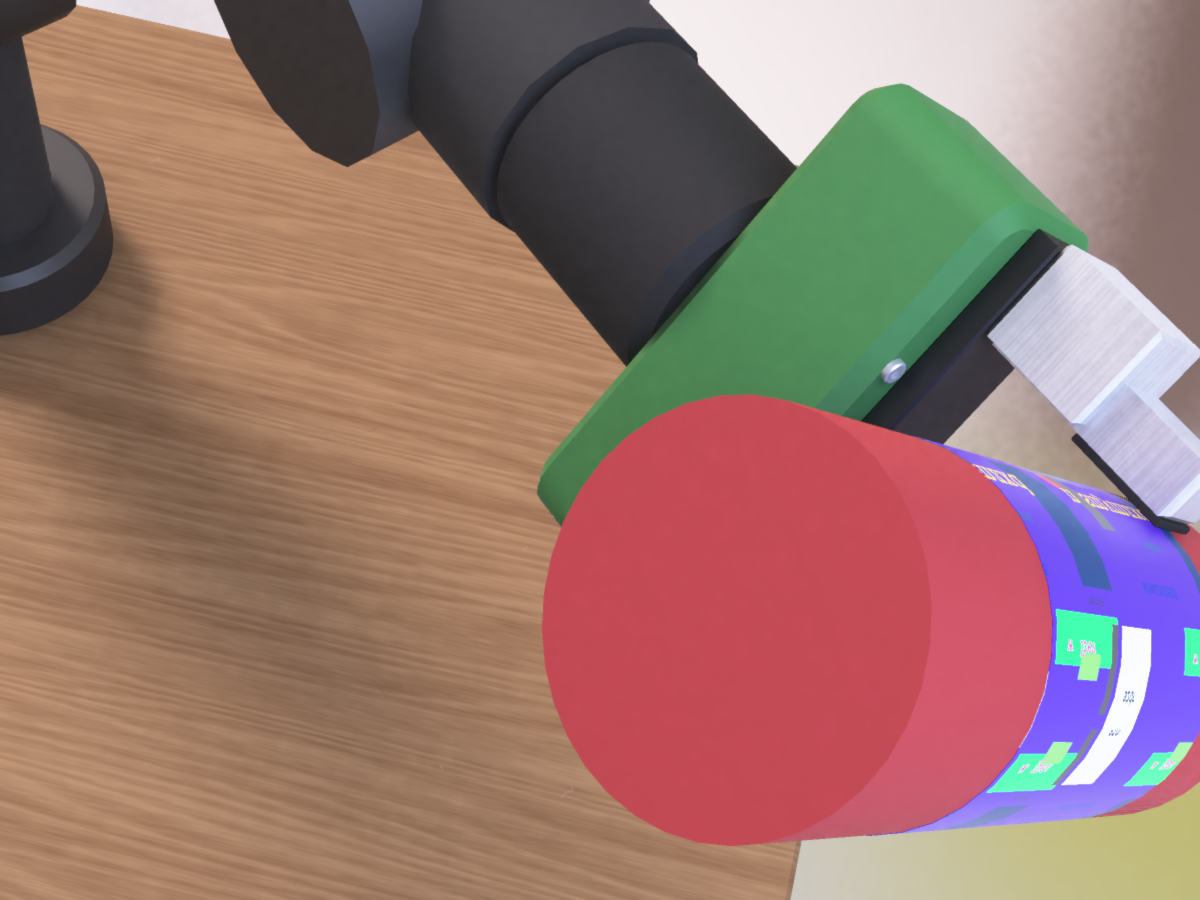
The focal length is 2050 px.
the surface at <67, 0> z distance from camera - 74.0 centimetres.
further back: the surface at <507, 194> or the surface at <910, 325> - The surface at <507, 194>.
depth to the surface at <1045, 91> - 205.3 centimetres.
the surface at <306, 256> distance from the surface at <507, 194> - 46.1 centimetres.
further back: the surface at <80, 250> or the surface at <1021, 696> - The surface at <80, 250>.
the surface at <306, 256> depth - 87.2 centimetres.
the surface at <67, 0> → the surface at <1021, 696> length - 55.8 centimetres.
